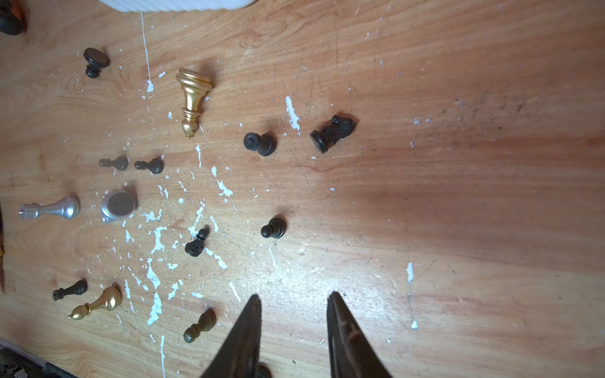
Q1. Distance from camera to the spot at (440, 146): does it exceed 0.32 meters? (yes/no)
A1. no

